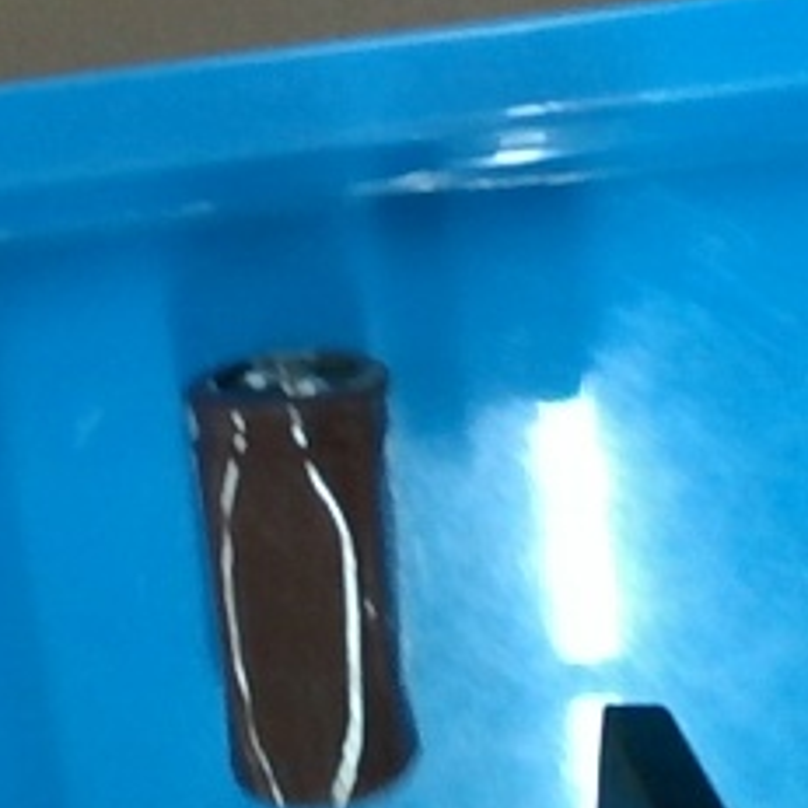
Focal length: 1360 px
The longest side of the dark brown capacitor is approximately 7 centimeters.
